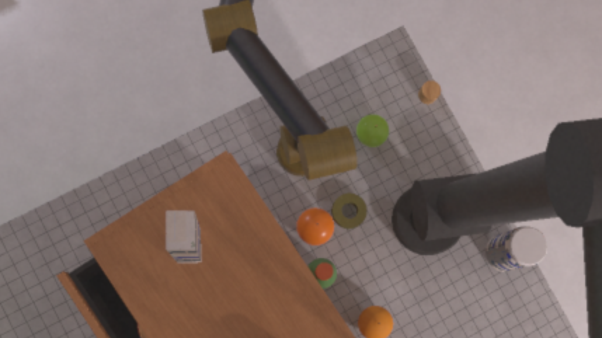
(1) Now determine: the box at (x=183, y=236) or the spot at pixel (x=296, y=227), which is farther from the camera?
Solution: The spot at pixel (x=296, y=227).
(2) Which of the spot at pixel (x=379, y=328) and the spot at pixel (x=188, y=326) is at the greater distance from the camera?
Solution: The spot at pixel (x=379, y=328).
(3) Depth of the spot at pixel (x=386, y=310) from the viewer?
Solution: 1.43m.
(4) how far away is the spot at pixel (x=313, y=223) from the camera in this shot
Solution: 1.43m.
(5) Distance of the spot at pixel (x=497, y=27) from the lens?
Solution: 2.27m.
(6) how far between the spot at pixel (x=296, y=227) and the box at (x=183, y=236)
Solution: 0.54m.
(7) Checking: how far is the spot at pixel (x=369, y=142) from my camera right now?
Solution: 1.50m.
